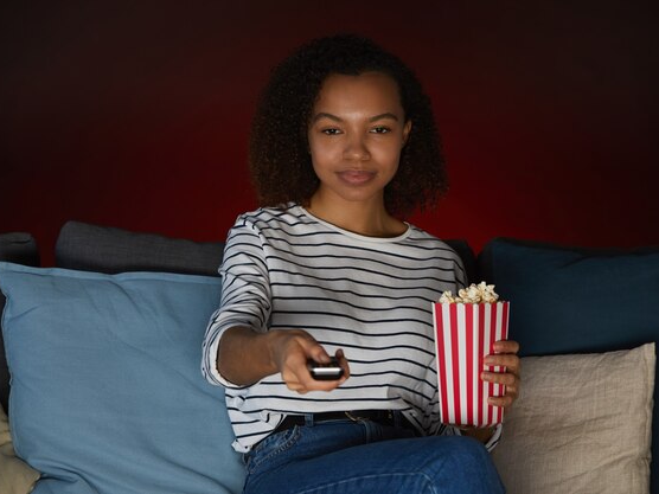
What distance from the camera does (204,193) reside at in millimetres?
3562

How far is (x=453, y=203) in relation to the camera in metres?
3.69

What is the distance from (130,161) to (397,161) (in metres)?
1.61

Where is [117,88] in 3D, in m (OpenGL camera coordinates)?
(-0.73, 0.55, -3.51)

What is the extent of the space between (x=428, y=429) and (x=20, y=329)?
86 centimetres

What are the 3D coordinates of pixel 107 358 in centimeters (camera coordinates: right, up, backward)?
(-46, -23, -209)

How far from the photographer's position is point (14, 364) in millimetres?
2087

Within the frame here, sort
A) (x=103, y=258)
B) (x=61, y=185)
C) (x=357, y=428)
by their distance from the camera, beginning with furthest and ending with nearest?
(x=61, y=185) → (x=103, y=258) → (x=357, y=428)

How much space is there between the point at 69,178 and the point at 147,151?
28 cm

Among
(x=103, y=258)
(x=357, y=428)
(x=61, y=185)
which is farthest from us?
(x=61, y=185)

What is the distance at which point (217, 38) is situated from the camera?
3.56 metres

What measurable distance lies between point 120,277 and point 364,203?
21.8 inches

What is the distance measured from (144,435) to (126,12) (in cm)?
191

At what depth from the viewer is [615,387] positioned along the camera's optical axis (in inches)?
86.3

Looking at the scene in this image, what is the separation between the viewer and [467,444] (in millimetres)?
1531

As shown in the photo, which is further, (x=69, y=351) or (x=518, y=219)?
(x=518, y=219)

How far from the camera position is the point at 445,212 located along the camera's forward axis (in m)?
3.70

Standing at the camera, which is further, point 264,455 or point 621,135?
point 621,135

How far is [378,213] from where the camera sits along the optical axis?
2193mm

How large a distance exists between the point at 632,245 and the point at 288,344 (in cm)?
262

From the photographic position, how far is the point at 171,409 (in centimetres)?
209

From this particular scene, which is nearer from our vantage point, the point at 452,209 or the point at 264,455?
the point at 264,455

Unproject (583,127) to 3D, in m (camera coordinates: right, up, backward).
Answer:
(0.94, 0.44, -3.71)
